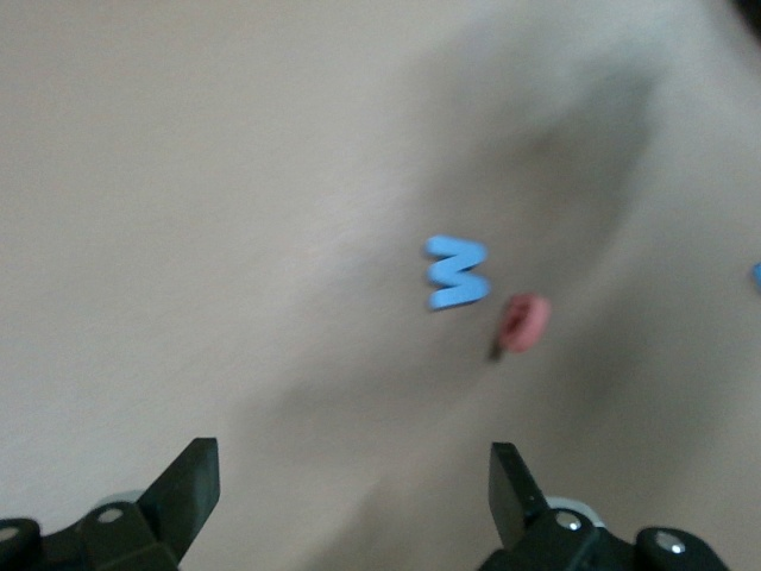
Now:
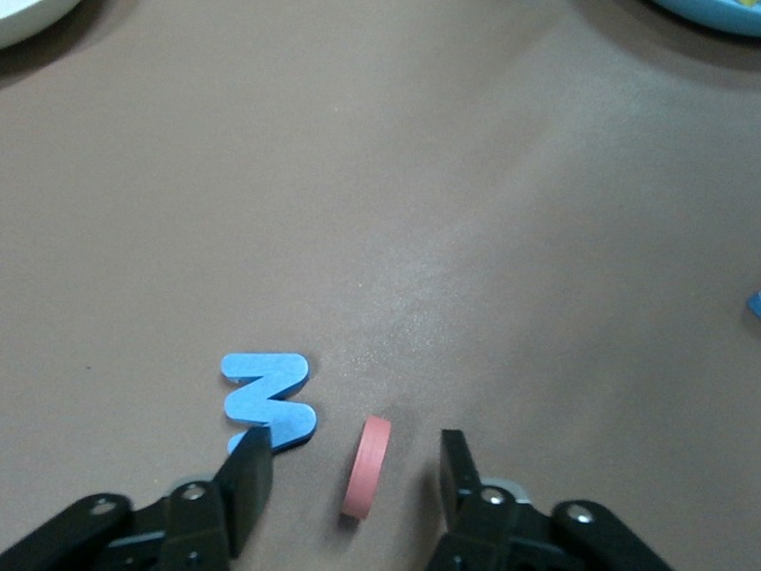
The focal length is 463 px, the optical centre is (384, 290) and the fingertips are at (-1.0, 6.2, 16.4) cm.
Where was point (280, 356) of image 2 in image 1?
[467, 243]
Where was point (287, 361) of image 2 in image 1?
[471, 247]
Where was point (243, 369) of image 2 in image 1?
[441, 249]
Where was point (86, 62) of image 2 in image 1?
out of view
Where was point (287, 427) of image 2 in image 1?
[470, 291]
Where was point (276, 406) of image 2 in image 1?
[463, 276]
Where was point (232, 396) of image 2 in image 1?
[434, 266]
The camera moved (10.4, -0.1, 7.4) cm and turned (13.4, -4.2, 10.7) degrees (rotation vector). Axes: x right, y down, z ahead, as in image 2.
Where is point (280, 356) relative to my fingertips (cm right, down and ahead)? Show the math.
Same point in image 1: (467, 243)
Lens distortion: small
Without the rotation = (467, 243) rotated by (-13.4, 4.2, -10.7) degrees = (502, 333)
Disparity in x = 502 - 280 = 222 px
Pixels from centre = 502 - 384 = 118 px
Depth = (focal length * move right - pixels from centre * move ahead) / disparity = (463 * 10.4 - 118 * 7.4) / 222 = (4815.2 - 873.2) / 222 = 3942 / 222 = 17.8 cm
Right of the camera = (x - centre x) * depth / focal length = (280 - 384) * 17.8 / 463 = -4.0 cm
Down from the camera = (y - centre y) * depth / focal length = (356 - 290) * 17.8 / 463 = 2.5 cm
Offset = (right, down, depth) - fingertips = (-4.0, 2.5, 17.8) - (-1.0, 6.2, 16.4) = (-3.0, -3.7, 1.4) cm
Between the fingers? no
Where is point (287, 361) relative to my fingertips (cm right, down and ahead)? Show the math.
Same point in image 1: (471, 247)
Lens distortion: small
Without the rotation = (471, 247) rotated by (-13.4, 4.2, -10.7) degrees = (507, 336)
Disparity in x = 507 - 287 = 220 px
Pixels from centre = 507 - 384 = 123 px
Depth = (focal length * move right - pixels from centre * move ahead) / disparity = (463 * 10.4 - 123 * 7.4) / 220 = (4815.2 - 910.2) / 220 = 3905 / 220 = 17.8 cm
Right of the camera = (x - centre x) * depth / focal length = (287 - 384) * 17.8 / 463 = -3.7 cm
Down from the camera = (y - centre y) * depth / focal length = (361 - 290) * 17.8 / 463 = 2.7 cm
Offset = (right, down, depth) - fingertips = (-3.7, 2.7, 17.8) - (-1.0, 6.2, 16.4) = (-2.7, -3.5, 1.4) cm
Between the fingers? no
